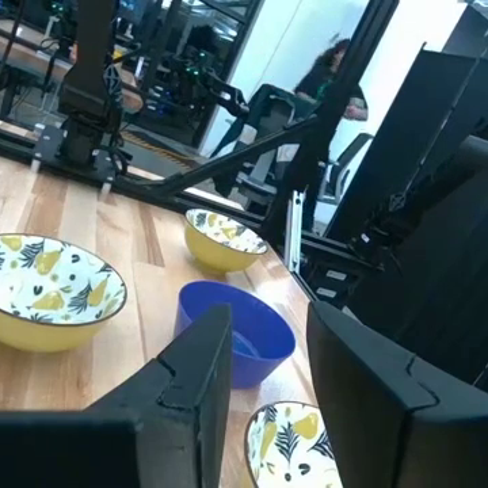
**Question:** If the camera had to face away from the patterned bowl seen at [45, 290], which way would it rotate, left or right?
**Answer:** Right.

**Question:** What sign is the patterned bowl seen at [45, 290]'s horizontal offset from centre if rightward counts as positive, negative or positive?
**Answer:** Negative.

